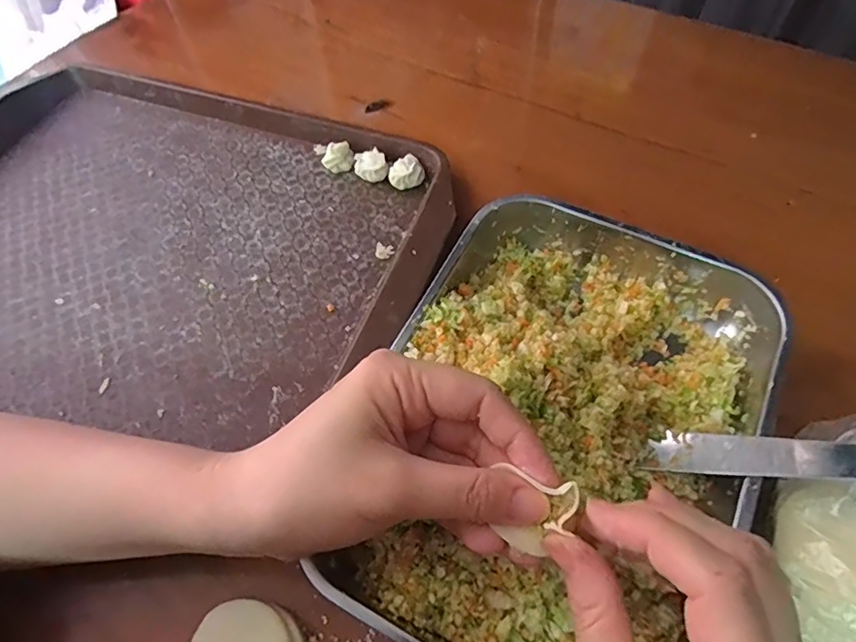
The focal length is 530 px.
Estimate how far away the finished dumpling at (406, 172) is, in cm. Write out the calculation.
Edges: (390, 184), (421, 164)
Actual size ≈ 2.8 cm
Size in the image = √((421 − 390)² + (184 − 164)²) = 37 px
Distance from the camera = focal length × actual size / size in the image = 530 × 2.8 / 37 = 40.1 cm
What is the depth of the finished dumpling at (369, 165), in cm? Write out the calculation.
Edges: (353, 165), (389, 165)
Actual size ≈ 2.7 cm
Size in the image = 389 − 353 = 36 px
Distance from the camera = focal length × actual size / size in the image = 530 × 2.7 / 36 = 39.8 cm
